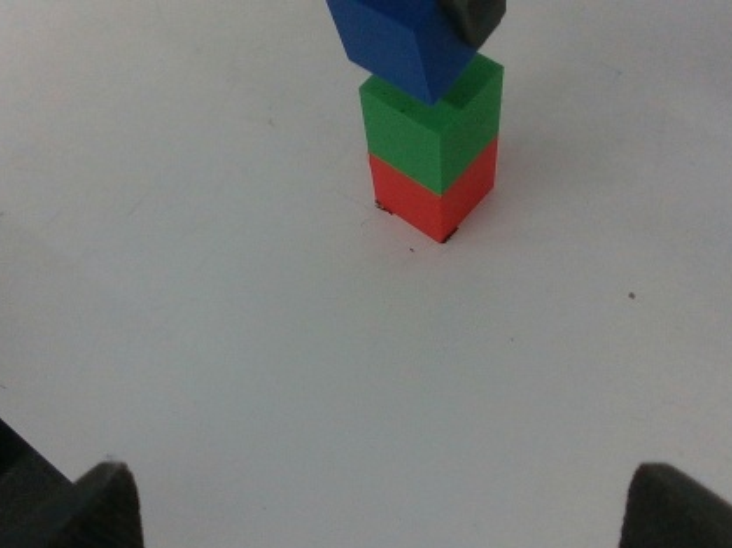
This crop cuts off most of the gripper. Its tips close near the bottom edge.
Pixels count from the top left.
Question: How far to the side of the end effector does the green cube @ 428,139 lie?
[A] right by 3.6 cm
[B] left by 3.6 cm
Answer: A

Question: For a straight-on approach to the blue cube @ 400,37, what lateral and vertical repositioning does the gripper need first?
[A] right by 1.8 cm / up by 6.4 cm
[B] right by 1.8 cm / down by 6.4 cm
Answer: A

Question: How far does the blue cube @ 400,37 lie from the point of view of this shot?
[A] 15.9 cm
[B] 31.8 cm
Answer: B

